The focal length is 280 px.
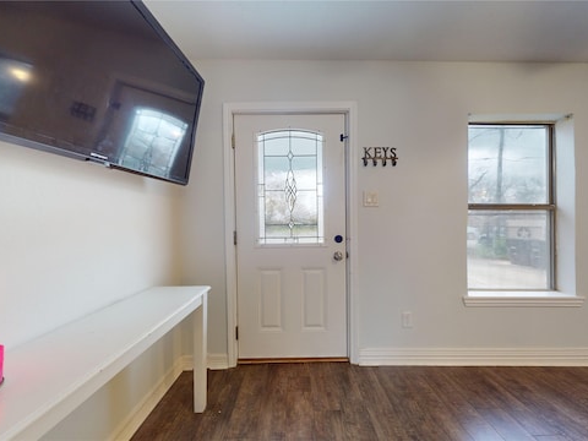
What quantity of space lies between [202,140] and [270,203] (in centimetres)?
70

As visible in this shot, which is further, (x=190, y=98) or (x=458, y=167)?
(x=458, y=167)

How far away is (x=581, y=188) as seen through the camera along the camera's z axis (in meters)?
2.10

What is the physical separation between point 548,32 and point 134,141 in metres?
2.50

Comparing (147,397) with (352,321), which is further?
(352,321)

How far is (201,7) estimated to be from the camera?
1581mm

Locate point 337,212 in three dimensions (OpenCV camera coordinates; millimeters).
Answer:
(340, -61, 2170)

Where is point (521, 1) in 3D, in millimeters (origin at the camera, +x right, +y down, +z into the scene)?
(1234, -1185, 1496)

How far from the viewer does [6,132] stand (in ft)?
2.46

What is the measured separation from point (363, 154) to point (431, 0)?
3.13 ft

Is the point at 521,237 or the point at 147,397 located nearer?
the point at 147,397

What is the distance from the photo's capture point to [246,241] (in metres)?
2.19

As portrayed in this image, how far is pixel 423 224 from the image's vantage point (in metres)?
2.13

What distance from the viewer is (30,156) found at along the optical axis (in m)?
1.00

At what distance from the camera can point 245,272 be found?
220 centimetres

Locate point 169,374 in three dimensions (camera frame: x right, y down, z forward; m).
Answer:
(-0.85, 1.05, 1.94)

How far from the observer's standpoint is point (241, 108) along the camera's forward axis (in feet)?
6.98

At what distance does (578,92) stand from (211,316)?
10.8 feet

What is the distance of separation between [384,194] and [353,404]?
1.42 metres

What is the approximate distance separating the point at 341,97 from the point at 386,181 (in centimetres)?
73

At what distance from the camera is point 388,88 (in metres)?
2.13
